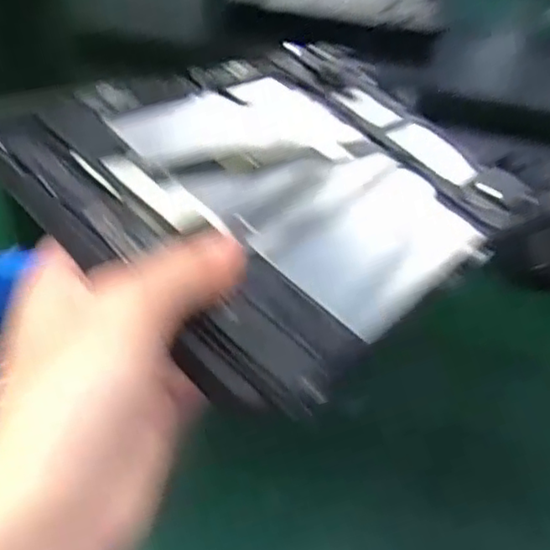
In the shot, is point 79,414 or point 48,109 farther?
point 48,109

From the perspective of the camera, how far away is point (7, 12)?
109.1 centimetres

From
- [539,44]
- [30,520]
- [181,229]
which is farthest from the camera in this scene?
[539,44]

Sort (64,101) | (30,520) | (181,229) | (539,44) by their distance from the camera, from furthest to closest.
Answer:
(539,44)
(64,101)
(181,229)
(30,520)

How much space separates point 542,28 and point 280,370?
1027mm

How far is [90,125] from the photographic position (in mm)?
244

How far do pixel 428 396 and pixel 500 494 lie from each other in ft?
0.266

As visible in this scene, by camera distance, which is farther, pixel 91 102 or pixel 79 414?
pixel 91 102

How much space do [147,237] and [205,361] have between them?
4.8 centimetres

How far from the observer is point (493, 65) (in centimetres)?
112.8

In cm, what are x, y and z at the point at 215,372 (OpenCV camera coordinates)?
(-1.8, 3.0, 18.7)

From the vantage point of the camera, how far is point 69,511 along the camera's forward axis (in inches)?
5.50

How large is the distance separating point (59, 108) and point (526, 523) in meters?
0.371

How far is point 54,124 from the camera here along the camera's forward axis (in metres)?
0.235

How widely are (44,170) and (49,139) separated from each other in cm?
1.7

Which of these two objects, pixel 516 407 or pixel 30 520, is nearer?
pixel 30 520

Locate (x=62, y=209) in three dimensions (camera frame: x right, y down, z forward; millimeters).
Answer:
(-71, -21, 210)

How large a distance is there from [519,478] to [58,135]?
355mm

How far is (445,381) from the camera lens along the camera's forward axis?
17.90 inches

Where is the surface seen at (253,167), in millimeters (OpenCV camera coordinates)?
(-10, -43, 276)

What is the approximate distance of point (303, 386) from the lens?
0.189 metres

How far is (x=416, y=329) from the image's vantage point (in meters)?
0.468

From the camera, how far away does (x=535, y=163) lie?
0.604 m
